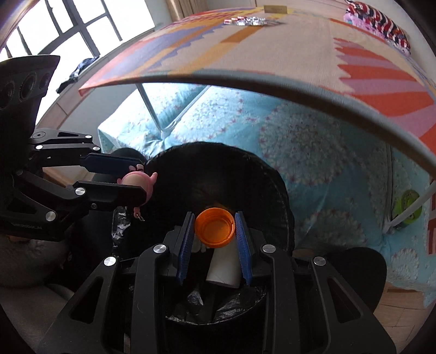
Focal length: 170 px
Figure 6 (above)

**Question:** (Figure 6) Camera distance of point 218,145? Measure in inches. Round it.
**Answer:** 8 inches

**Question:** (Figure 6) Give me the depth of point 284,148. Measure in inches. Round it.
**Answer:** 14 inches

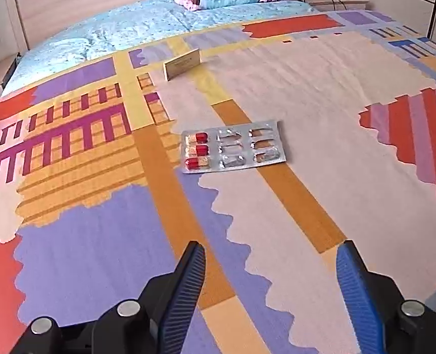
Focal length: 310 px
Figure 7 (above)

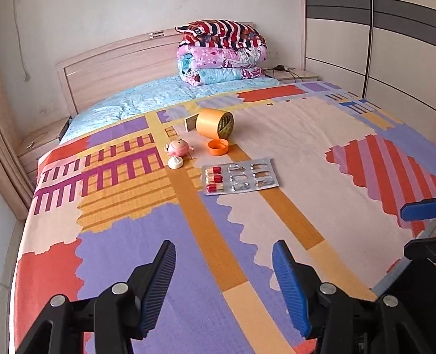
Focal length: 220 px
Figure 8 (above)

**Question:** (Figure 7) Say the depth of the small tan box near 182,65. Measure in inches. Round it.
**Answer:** 15 inches

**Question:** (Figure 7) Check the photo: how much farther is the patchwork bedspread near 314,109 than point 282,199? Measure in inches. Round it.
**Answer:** 3 inches

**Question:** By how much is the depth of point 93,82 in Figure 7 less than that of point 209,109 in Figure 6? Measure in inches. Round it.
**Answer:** 3 inches

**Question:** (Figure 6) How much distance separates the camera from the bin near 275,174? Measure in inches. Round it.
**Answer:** 7 inches

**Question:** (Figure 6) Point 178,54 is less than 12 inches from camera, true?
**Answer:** yes

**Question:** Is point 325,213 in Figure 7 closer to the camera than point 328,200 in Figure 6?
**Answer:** yes

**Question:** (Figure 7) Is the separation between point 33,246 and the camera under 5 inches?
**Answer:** no

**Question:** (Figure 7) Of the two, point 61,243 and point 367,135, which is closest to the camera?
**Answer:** point 61,243

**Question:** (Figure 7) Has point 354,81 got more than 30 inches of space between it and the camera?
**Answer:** no

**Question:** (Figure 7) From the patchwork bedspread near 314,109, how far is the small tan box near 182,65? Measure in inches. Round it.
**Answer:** 7 inches

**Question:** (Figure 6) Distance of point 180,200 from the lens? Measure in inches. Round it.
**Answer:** 11 inches

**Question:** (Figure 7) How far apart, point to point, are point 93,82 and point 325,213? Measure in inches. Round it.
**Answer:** 14 inches

